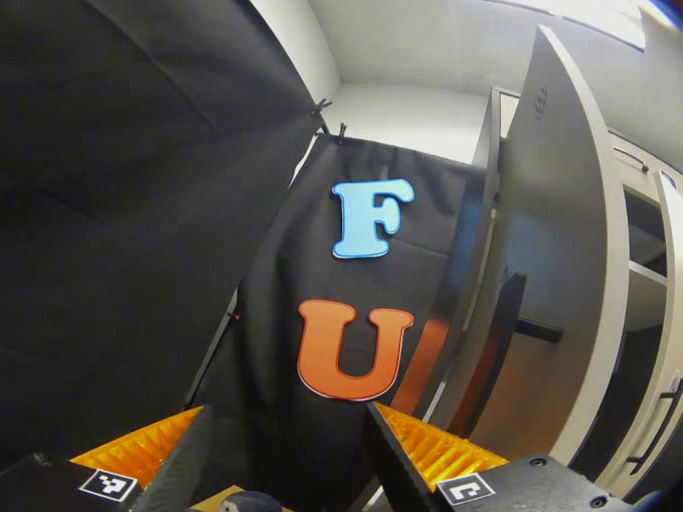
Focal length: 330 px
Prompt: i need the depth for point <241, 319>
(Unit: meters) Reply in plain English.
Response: Seen from the camera, point <241, 319> lies at a depth of 0.899 m.

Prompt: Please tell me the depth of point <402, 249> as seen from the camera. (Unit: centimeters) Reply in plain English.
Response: The range from the camera to point <402, 249> is 102.3 cm.

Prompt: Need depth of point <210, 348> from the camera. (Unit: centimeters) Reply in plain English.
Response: Point <210, 348> appears at a camera distance of 86.2 cm.

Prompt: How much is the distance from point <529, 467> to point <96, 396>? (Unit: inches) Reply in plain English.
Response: The distance separating point <529, 467> and point <96, 396> is roughly 29.8 in.

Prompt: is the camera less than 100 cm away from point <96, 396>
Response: Yes.

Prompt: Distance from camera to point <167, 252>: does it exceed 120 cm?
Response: No.

